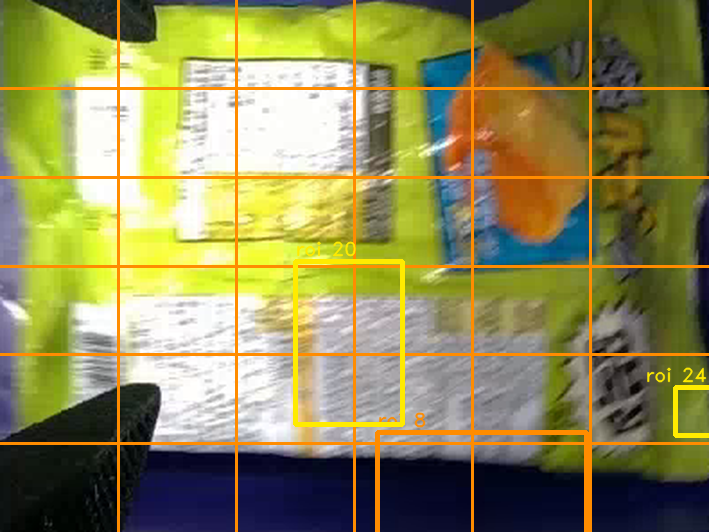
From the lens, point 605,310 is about 21.9 centimetres away.
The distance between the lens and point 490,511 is 24.0 centimetres.
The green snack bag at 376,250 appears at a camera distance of 22.1 centimetres.
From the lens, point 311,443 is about 23.6 centimetres away.
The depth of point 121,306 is 23.4 centimetres.
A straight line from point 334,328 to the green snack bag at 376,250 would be 2.8 centimetres long.
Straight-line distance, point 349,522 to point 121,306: 10.1 centimetres.
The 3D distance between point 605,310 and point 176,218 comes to 13.8 centimetres.
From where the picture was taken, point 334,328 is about 22.6 centimetres away.
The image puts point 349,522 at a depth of 23.9 centimetres.
